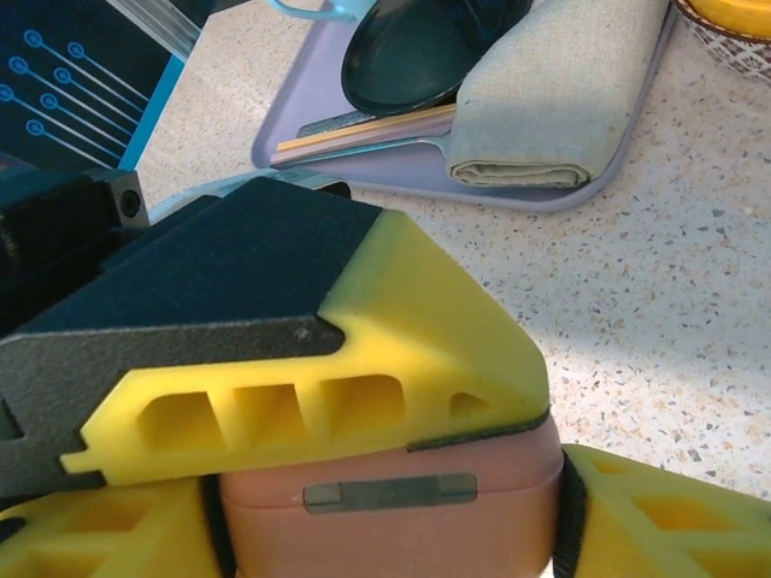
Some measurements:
Question: How far must you still advance to be level with the folded cloth located at (554, 98)?
(A) 18.6 cm
(B) 36.0 cm
Answer: (A) 18.6 cm

Question: to reach the dark bowl located at (422, 49) do the jaws go right?
(A) Yes
(B) No
Answer: (A) Yes

Question: The folded cloth located at (554, 98), left of the hand or right of it?
(A) left
(B) right
Answer: (B) right

Question: Robot self-check: advance 48 cm in gripper direction; still short of the dark bowl located at (422, 49)?
(A) No
(B) Yes
Answer: (A) No

